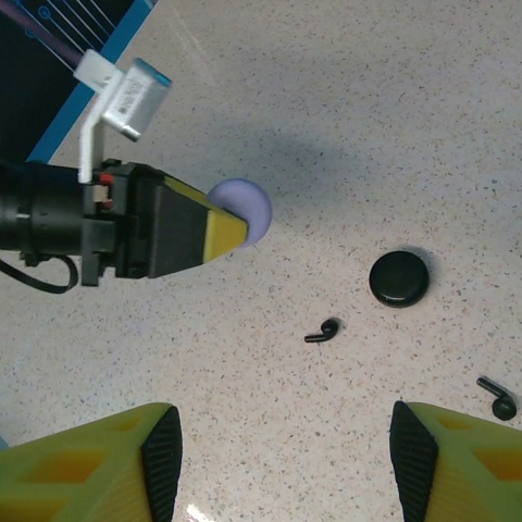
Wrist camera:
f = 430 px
(1) In the camera image, which side of the small round black puck at <399, 277>, right or left, is the one farther from the gripper?
(1) right
(2) left
Solution: (1) right
(2) For someone standing opposite the camera and facing it, is the small round black puck at <399, 277> to their right or left of the black earbud at <502, 405>?
(1) right
(2) left
Solution: (1) right
